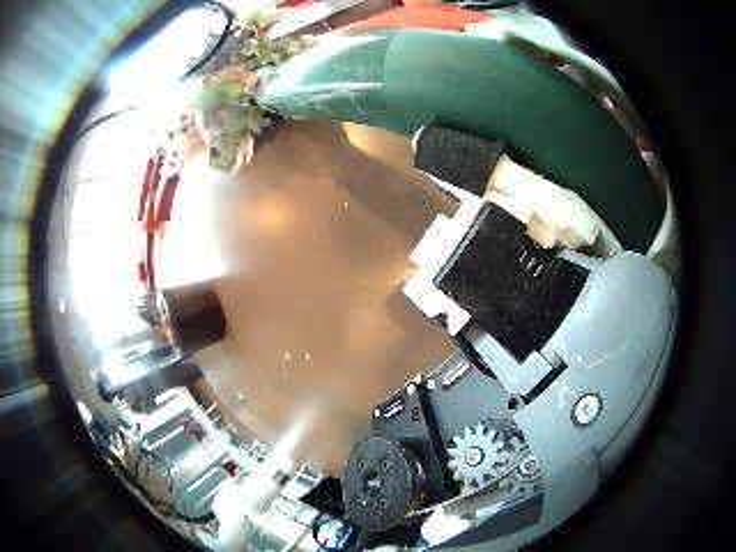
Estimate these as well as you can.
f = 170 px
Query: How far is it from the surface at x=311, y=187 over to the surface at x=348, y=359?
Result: 0.173 m
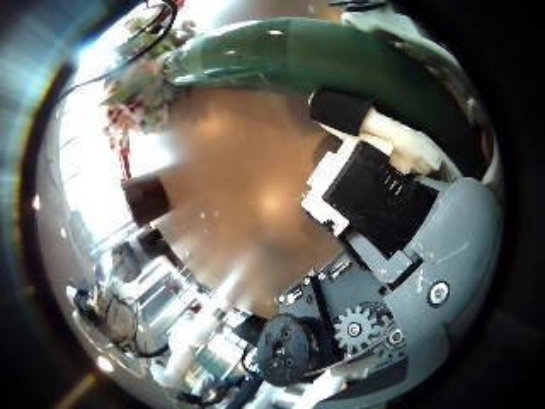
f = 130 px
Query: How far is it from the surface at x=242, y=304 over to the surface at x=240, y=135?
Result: 0.438 m
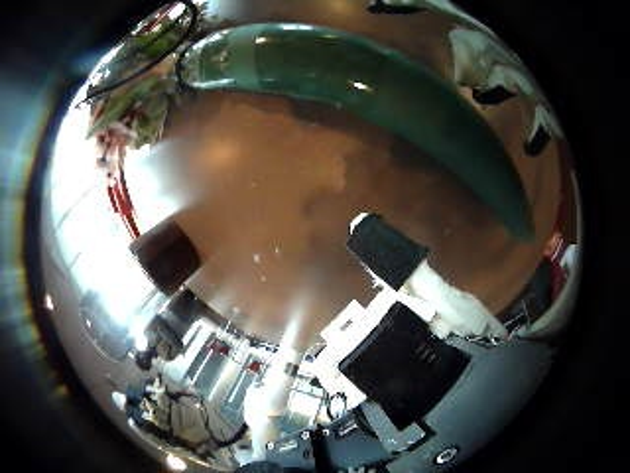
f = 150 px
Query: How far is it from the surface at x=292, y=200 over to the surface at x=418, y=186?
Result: 0.085 m
